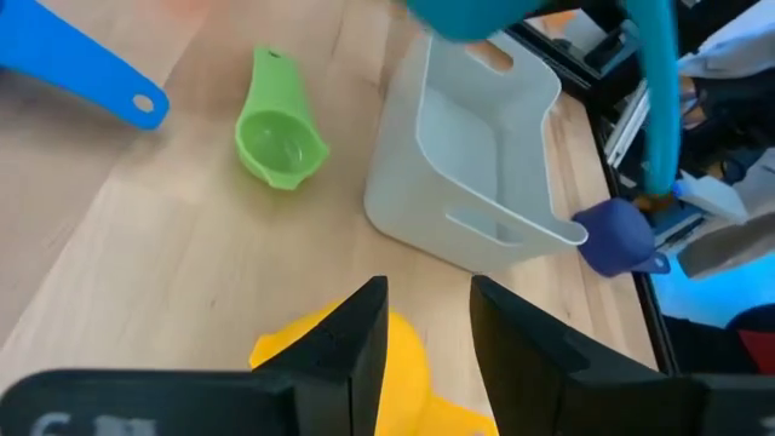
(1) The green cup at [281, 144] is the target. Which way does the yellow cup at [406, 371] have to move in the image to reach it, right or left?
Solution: Left
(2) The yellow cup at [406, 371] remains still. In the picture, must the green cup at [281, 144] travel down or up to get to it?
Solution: Down
